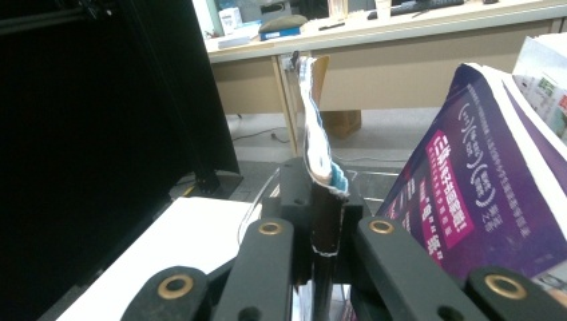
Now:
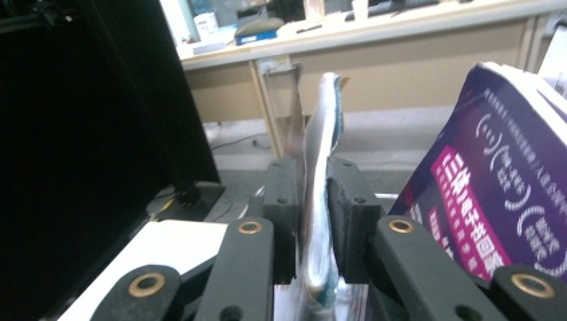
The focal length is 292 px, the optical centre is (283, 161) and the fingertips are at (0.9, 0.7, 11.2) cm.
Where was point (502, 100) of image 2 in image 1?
[477, 92]
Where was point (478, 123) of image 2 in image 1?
[460, 110]
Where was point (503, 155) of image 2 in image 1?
[471, 133]
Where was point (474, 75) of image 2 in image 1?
[460, 72]
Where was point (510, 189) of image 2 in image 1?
[471, 155]
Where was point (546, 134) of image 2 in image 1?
[497, 115]
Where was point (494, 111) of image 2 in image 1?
[471, 100]
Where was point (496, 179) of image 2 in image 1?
[465, 150]
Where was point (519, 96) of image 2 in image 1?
[488, 88]
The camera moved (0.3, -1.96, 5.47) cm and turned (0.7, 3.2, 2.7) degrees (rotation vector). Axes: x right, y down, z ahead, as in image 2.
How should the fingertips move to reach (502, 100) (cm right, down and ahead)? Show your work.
In image 1: (477, 92)
Lens distortion: small
With the camera's turn undone = (477, 92) rotated by (-0.7, -3.2, -2.7) degrees = (451, 90)
Shift in x = 451 - 502 = -51 px
Pixels from centre = 451 - 283 = 168 px
Depth = (focal length * move right - pixels from centre * move ahead) / shift = (292 * 0.3 - 168 * 5.47) / (-51) = (87.6 - 918.96) / (-51) = -831.36 / (-51) = 16.3 cm
Right of the camera ~ 12.4 cm
Down from the camera ~ -3.4 cm
From the fingertips = (right, down, depth) - fingertips = (12.4, -3.4, 16.3) - (0.9, 0.7, 11.2) = (11.5, -4.1, 5.1) cm
Between the fingers? no
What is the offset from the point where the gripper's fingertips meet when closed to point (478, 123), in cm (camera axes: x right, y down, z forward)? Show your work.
In image 1: (460, 110)
Lens distortion: small
With the camera's turn undone = (460, 110) rotated by (-0.7, -3.2, -2.7) degrees = (436, 108)
Shift in x = 436 - 478 = -42 px
Pixels from centre = 436 - 283 = 153 px
Depth = (focal length * move right - pixels from centre * move ahead) / shift = (292 * 0.3 - 153 * 5.47) / (-42) = (87.6 - 836.91) / (-42) = -749.31 / (-42) = 17.8 cm
Right of the camera = (x - centre x) * depth / focal length = (478 - 283) * 17.8 / 292 = 11.9 cm
Down from the camera = (y - centre y) * depth / focal length = (123 - 161) * 17.8 / 292 = -2.3 cm
From the fingertips = (right, down, depth) - fingertips = (11.9, -2.3, 17.8) - (0.9, 0.7, 11.2) = (11.0, -3.0, 6.6) cm
Between the fingers? no
